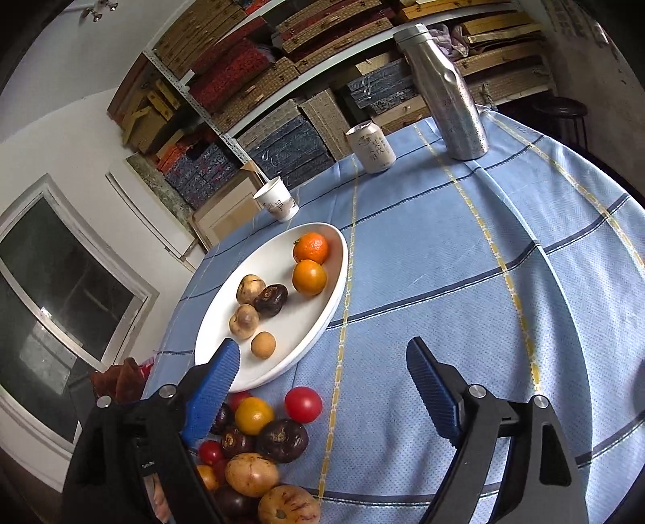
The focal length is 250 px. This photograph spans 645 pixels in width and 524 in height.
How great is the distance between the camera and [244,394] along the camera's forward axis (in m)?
0.224

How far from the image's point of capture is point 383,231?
0.299 meters

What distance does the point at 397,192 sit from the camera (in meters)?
0.341

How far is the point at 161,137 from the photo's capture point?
1.236 metres

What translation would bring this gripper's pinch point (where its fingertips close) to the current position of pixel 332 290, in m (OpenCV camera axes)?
(0.008, -0.021, 0.134)

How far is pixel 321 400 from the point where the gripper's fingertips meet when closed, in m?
0.097

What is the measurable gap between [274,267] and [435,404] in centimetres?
33.5

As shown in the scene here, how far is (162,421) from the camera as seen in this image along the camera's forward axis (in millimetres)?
54

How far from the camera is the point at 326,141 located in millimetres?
1197

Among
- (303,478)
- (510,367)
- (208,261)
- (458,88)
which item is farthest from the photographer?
(208,261)

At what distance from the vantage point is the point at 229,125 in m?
1.115

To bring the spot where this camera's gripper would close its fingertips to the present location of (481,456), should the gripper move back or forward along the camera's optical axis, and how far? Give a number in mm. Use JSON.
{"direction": "back", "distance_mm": 87}

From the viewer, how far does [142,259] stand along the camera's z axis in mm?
1217

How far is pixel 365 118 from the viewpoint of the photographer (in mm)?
1109

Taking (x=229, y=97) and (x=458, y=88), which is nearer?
(x=458, y=88)

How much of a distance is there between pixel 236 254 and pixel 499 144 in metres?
0.592

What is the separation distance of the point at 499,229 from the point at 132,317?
1651 millimetres

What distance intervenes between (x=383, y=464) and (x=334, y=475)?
41 millimetres

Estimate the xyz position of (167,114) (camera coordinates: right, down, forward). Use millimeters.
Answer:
(-993, -1019, 1097)

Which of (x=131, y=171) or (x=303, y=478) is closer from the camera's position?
(x=303, y=478)

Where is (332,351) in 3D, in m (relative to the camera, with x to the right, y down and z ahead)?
(0.008, 0.072, 0.226)

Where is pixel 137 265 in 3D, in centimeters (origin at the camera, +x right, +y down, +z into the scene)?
(-111.6, -6.0, 118.1)

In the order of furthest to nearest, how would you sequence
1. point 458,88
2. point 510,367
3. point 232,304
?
1. point 232,304
2. point 458,88
3. point 510,367

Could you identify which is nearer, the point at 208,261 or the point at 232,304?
the point at 232,304

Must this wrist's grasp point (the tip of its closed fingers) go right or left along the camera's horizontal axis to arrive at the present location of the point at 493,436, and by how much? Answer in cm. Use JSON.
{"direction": "right", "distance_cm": 4.8}

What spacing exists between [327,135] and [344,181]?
34.79 inches

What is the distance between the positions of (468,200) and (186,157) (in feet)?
5.553
